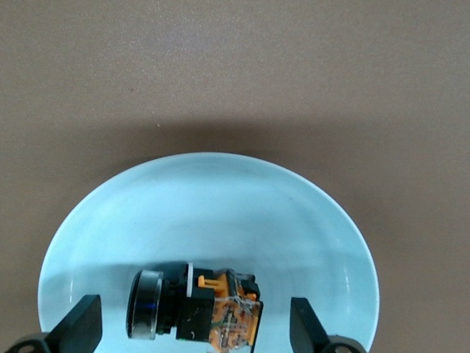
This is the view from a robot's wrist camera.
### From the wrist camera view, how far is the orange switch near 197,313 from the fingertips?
0.7 centimetres.

